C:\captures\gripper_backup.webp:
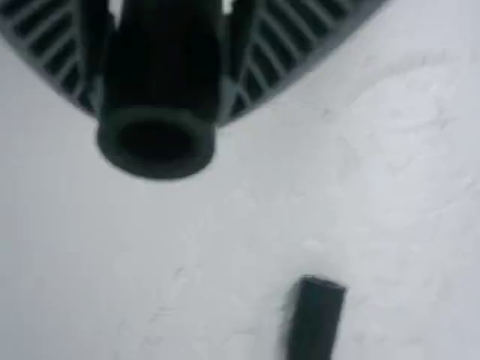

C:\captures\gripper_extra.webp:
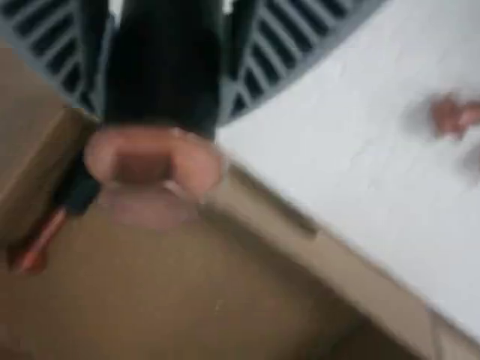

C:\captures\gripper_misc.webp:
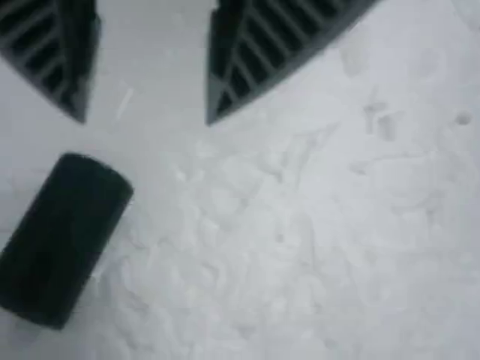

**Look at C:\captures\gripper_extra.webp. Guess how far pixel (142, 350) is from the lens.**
9.8 inches

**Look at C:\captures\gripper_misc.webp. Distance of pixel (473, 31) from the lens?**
5.7 inches

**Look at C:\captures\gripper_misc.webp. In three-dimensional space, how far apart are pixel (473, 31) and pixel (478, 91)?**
1.0 inches

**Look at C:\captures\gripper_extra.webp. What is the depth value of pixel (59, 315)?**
10.2 inches

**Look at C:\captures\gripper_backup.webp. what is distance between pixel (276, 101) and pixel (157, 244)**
5.8 inches

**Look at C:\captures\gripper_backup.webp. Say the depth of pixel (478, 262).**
9.4 inches

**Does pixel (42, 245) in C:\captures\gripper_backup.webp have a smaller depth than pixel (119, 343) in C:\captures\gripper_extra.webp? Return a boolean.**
false

